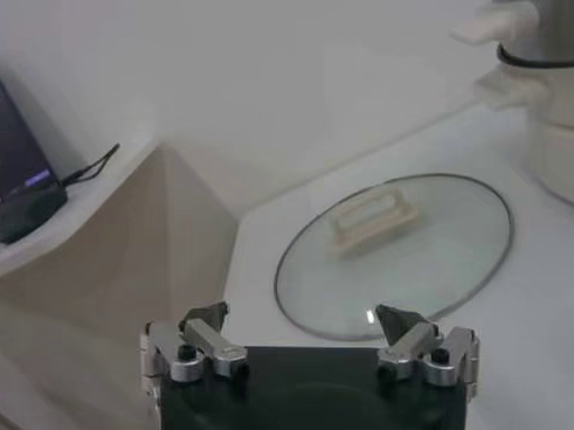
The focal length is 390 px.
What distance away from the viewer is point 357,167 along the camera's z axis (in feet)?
2.176

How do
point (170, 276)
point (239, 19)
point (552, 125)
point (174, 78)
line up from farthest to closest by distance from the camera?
1. point (170, 276)
2. point (174, 78)
3. point (239, 19)
4. point (552, 125)

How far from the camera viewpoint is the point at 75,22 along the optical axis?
61.0 cm

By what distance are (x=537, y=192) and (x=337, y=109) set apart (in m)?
0.348

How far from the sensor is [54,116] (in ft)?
2.227

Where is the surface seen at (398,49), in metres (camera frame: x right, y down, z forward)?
(0.178, -0.264, 0.613)

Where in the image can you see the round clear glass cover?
[394,250]

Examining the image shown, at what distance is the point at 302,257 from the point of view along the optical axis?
1.665 feet

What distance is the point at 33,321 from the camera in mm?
882

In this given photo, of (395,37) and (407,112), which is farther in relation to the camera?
(407,112)

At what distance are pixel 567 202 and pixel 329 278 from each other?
9.96 inches

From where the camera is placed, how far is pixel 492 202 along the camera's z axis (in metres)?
0.422

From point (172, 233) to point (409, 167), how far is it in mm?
474

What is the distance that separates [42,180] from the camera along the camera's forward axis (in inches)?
26.52

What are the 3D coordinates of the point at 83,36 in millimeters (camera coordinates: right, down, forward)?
(-329, -288, 619)

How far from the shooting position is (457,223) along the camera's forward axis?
0.423m

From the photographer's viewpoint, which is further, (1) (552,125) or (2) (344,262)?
(2) (344,262)

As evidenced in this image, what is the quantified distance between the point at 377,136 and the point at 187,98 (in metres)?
0.335
